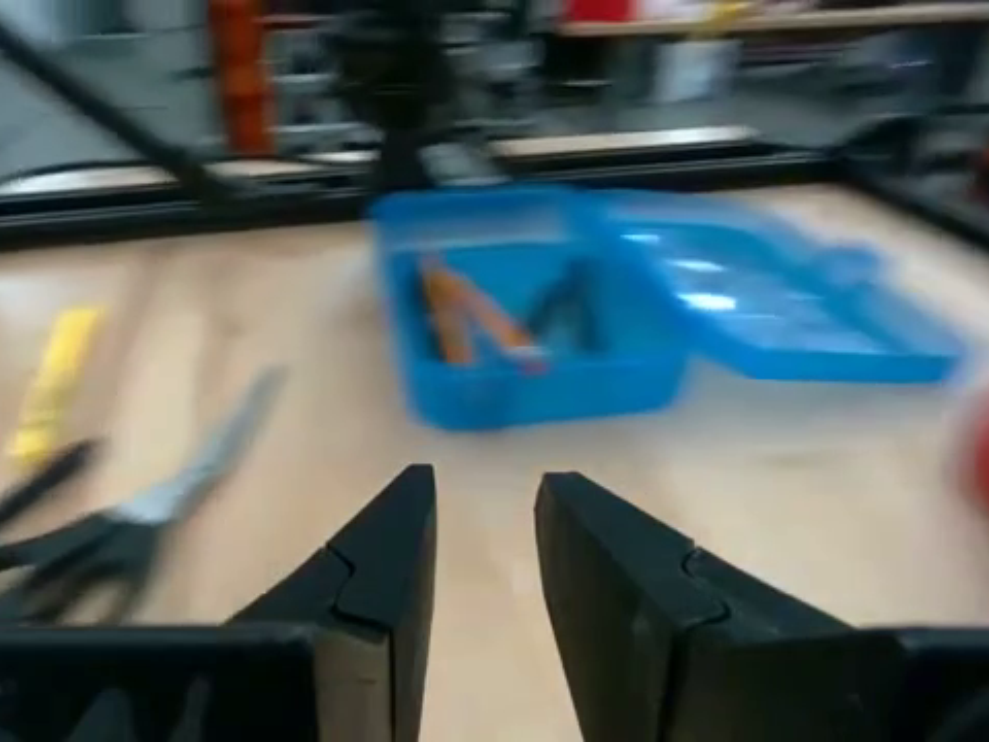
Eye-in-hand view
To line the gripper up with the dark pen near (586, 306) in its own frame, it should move 85 mm to the right and 43 mm down.
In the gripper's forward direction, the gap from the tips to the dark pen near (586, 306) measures 279 mm.
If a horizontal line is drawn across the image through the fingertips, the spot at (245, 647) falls below it.
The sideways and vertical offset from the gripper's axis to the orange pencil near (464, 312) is 13 mm to the right and 39 mm down.
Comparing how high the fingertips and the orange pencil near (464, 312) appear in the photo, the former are lower.
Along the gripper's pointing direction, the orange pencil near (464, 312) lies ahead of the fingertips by 251 mm.
